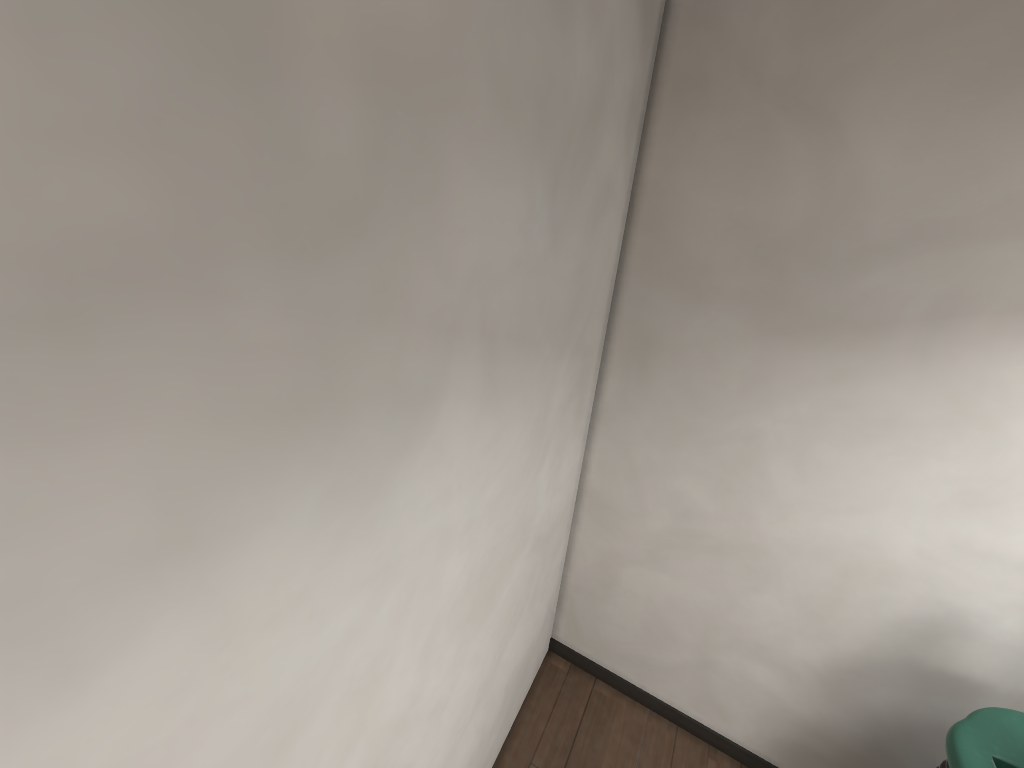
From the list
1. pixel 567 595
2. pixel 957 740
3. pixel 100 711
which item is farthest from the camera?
pixel 567 595

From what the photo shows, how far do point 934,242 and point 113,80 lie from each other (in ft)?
4.427

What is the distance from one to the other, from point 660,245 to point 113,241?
119.2 cm

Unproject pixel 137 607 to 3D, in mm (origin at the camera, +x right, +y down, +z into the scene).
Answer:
(-288, 172, 320)

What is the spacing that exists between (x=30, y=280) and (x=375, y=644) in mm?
621

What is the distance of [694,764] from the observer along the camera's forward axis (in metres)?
1.766

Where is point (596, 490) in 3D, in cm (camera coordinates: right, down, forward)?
(33.0, 41.7, 162.9)

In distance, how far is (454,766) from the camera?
1.218 meters

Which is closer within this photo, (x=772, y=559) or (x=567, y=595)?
(x=772, y=559)

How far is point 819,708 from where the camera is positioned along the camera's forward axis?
1.504 metres

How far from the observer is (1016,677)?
1158 millimetres

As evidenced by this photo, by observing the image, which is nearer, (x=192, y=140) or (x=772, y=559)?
(x=192, y=140)

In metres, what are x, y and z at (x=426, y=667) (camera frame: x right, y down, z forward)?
(-0.172, 0.571, 0.838)

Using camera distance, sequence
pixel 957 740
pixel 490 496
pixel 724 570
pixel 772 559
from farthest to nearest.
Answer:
pixel 724 570, pixel 772 559, pixel 957 740, pixel 490 496

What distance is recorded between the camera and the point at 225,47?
0.272 m

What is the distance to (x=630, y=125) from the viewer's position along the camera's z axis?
101.4 cm

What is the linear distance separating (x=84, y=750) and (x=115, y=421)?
0.862 feet

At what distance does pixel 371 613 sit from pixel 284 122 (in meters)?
0.609

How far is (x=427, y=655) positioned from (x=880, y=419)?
1.243m

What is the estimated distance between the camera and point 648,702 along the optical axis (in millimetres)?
1924

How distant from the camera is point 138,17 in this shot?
0.233 m

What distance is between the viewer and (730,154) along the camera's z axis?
1035 mm

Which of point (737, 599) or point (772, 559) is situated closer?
point (772, 559)
